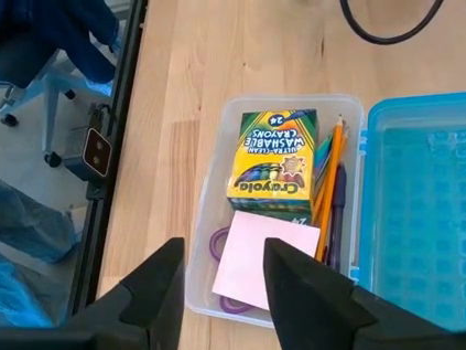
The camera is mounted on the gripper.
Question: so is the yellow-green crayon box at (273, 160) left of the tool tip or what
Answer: No

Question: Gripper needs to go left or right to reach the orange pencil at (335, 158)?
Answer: Right

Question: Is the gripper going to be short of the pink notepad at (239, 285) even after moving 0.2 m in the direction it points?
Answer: No

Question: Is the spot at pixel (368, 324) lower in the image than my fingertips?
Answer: Yes

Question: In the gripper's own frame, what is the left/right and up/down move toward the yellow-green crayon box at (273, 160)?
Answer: Right 6.5 cm; down 2.5 cm

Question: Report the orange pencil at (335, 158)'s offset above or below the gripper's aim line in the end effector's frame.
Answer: Down 2.4 cm

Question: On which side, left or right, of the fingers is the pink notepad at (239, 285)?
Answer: Right

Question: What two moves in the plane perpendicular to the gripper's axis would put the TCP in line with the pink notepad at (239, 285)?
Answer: Right 3.3 cm; down 12.1 cm

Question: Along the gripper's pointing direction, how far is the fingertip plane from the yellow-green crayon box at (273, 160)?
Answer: 21.4 cm

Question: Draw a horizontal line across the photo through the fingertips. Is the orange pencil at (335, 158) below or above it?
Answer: Above

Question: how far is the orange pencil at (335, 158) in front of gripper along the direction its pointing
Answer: 22.1 cm

